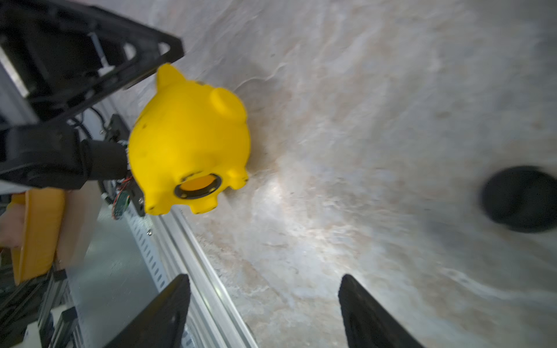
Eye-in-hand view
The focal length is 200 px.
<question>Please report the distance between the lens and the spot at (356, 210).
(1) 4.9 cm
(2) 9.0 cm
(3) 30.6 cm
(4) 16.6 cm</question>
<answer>4</answer>
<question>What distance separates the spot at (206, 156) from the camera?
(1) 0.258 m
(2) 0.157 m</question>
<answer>2</answer>
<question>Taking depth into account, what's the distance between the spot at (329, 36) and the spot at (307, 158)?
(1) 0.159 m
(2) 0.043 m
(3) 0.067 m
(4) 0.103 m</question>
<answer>4</answer>
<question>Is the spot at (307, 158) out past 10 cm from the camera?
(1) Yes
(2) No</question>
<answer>1</answer>
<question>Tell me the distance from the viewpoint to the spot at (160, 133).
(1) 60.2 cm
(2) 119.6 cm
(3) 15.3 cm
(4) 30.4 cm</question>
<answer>3</answer>
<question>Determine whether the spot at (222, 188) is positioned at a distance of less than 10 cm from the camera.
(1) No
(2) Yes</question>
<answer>1</answer>
